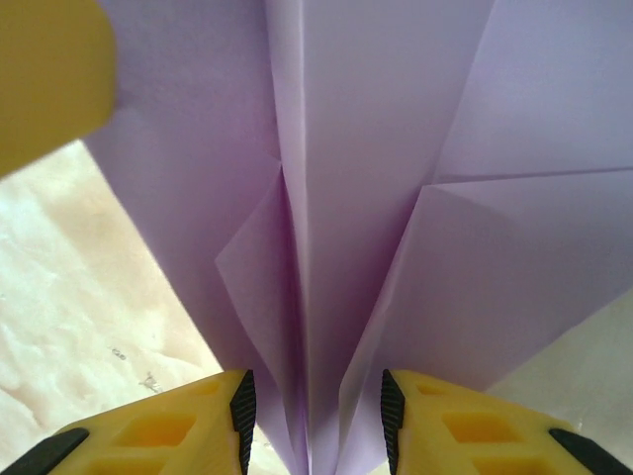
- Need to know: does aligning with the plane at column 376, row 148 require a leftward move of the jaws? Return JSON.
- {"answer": false}
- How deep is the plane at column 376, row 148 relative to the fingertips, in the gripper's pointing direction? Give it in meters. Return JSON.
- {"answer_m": 0.008}
